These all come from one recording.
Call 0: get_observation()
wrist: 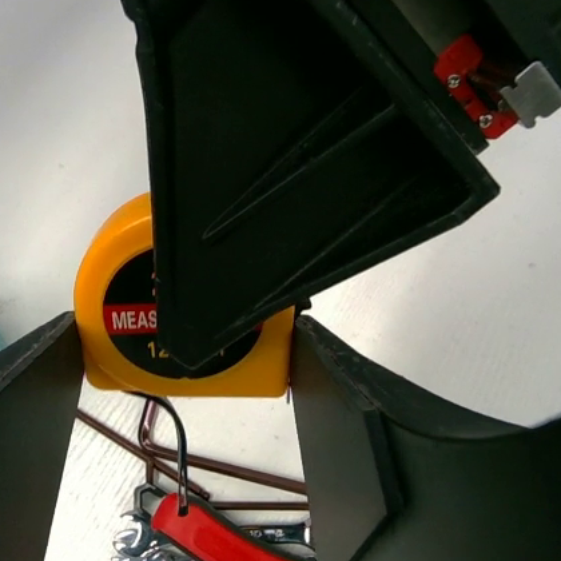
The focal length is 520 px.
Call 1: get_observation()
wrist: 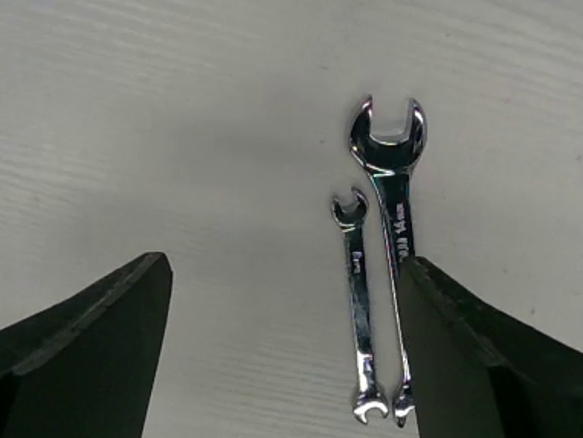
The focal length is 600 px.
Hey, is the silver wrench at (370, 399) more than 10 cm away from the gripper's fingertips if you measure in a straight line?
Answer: yes
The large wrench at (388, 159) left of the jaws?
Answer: no
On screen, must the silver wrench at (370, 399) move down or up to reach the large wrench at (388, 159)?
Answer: up
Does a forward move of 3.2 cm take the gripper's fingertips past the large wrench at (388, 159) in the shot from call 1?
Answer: no
